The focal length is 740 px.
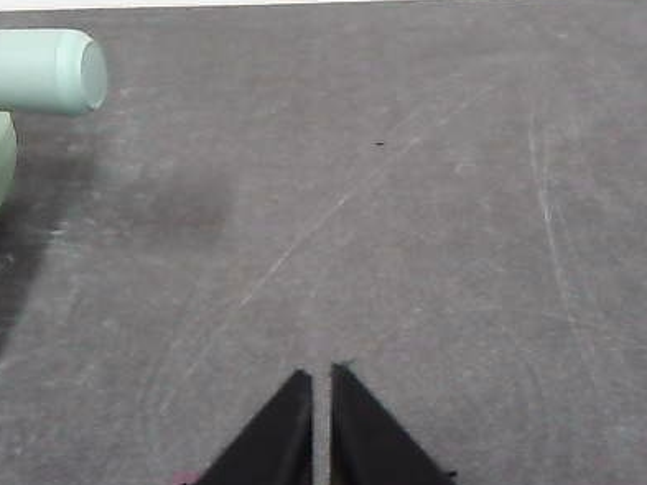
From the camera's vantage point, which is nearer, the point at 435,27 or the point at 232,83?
the point at 232,83

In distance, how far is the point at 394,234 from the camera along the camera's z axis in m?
0.38

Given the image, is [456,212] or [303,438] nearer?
[303,438]

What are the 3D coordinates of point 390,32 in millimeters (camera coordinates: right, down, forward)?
(59, -183, 638)

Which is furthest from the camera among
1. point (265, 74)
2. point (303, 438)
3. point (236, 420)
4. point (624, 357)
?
point (265, 74)

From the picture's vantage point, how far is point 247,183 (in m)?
0.42

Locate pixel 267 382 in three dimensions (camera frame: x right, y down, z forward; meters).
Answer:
(-0.022, 0.055, 0.295)

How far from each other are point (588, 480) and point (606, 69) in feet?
1.29

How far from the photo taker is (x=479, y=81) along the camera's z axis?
546mm

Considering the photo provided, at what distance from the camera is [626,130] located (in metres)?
0.48

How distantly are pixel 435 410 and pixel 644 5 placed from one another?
568 mm

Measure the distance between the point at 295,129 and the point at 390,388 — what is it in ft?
0.77

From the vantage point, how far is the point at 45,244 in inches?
14.64

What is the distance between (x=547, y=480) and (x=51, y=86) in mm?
221

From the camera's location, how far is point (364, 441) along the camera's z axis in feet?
0.32

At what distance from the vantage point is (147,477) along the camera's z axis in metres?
0.26

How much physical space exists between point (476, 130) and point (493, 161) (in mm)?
42

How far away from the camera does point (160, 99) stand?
52.1 centimetres

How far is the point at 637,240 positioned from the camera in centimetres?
37.6

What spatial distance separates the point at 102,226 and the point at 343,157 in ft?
0.49

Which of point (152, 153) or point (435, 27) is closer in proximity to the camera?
point (152, 153)

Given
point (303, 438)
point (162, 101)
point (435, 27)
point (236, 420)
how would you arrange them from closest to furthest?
point (303, 438)
point (236, 420)
point (162, 101)
point (435, 27)

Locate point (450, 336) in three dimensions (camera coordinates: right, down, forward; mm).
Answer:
(54, 40, 317)
